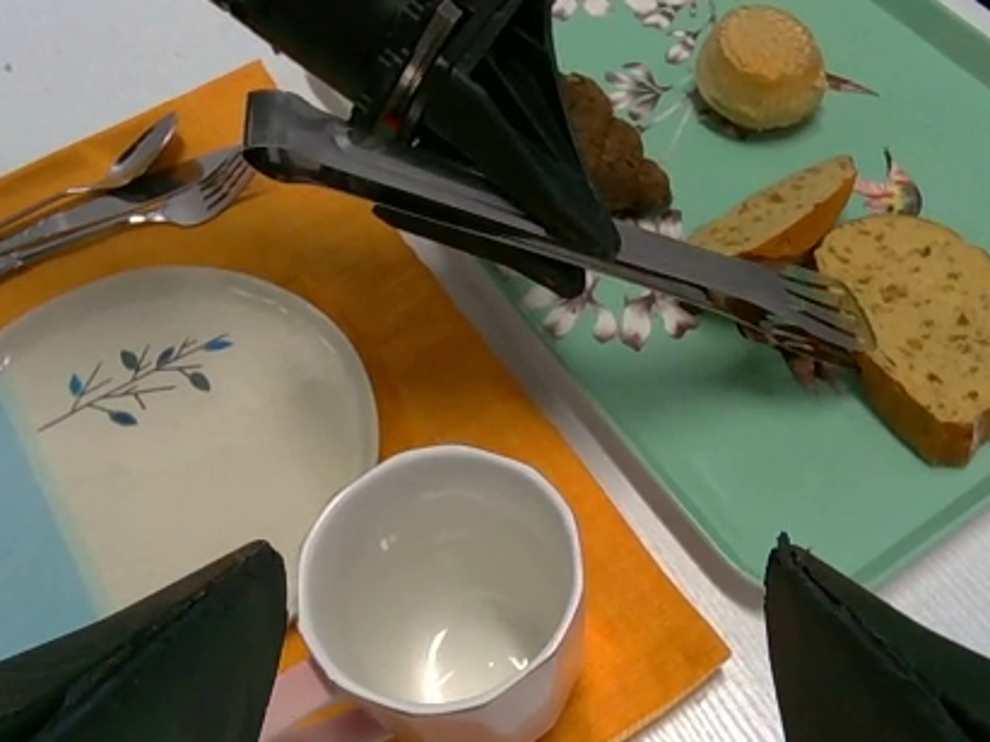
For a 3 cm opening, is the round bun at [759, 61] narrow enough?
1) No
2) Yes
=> 1
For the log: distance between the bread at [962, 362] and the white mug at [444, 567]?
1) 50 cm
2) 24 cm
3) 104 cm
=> 2
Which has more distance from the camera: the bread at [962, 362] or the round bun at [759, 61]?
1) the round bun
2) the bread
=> 1
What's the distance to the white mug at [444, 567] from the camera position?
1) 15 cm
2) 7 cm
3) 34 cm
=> 3
